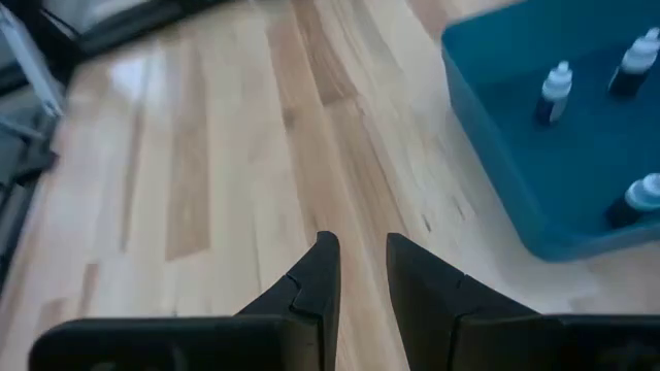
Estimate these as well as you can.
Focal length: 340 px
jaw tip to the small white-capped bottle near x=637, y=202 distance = 19.2 centimetres
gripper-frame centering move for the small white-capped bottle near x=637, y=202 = right 17.1 centimetres, then down 2.1 centimetres
